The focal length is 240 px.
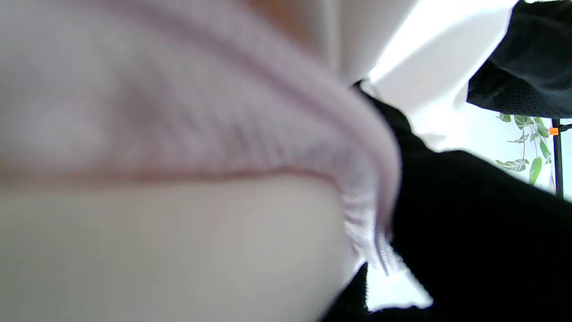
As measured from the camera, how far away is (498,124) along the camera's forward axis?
689mm

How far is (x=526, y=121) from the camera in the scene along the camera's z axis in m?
0.733

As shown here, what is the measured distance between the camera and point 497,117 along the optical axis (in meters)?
0.695

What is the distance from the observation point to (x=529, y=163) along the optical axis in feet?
2.330

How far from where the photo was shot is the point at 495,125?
26.98 inches

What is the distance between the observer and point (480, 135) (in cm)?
66.3

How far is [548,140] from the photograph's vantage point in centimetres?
75.4
